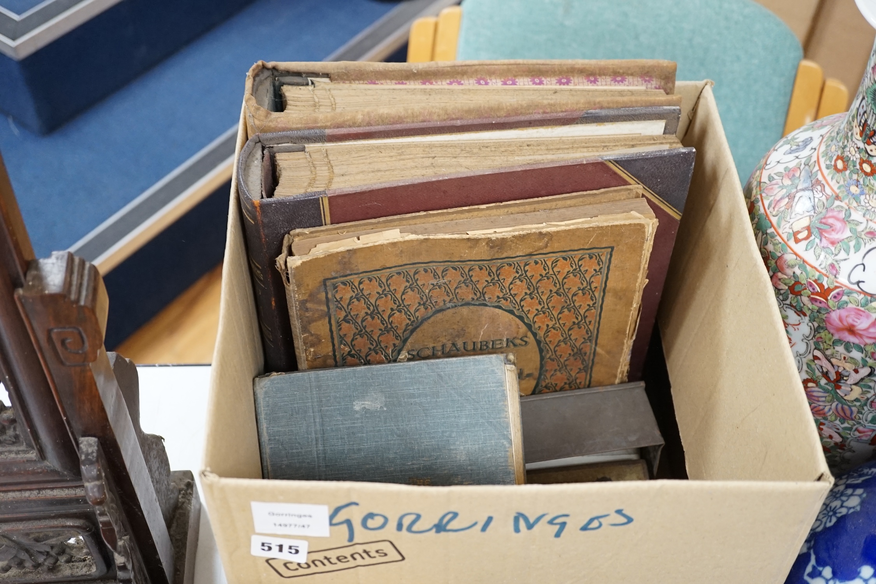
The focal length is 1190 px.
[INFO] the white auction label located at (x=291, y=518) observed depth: 0.716 meters
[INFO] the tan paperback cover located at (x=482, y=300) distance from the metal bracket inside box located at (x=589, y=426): 0.141 meters
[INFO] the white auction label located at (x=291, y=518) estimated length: 0.046 meters
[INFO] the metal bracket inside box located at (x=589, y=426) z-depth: 0.923 meters
